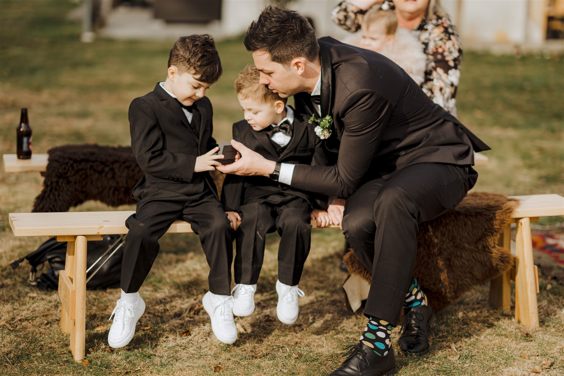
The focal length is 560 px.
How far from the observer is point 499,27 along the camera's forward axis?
14.2 meters

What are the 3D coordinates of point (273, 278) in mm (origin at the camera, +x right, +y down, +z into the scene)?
(-65, 701, 4352)

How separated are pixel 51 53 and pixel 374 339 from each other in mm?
12981

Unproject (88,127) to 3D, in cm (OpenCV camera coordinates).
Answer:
(-297, -93, 859)

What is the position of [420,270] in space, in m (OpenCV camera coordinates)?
(0.85, 0.51, 3.47)

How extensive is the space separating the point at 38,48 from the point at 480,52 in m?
11.1

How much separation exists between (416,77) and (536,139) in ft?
18.4

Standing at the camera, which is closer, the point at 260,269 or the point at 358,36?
the point at 260,269

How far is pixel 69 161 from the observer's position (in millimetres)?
4066

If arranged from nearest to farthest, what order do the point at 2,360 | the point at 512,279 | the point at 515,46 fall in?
the point at 2,360, the point at 512,279, the point at 515,46

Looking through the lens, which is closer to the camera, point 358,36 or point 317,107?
point 317,107

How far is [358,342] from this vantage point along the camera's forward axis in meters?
2.98

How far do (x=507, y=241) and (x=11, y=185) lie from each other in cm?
501

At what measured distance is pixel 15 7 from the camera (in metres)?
19.0

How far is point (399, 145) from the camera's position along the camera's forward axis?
3.29 m

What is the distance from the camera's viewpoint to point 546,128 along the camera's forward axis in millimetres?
9250

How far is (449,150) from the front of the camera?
331 cm

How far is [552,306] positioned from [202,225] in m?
2.53

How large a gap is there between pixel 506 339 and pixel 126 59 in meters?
11.9

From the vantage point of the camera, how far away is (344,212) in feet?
10.9

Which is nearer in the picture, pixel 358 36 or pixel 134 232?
pixel 134 232

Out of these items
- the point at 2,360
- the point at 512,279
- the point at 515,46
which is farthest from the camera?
the point at 515,46

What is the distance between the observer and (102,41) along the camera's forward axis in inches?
603
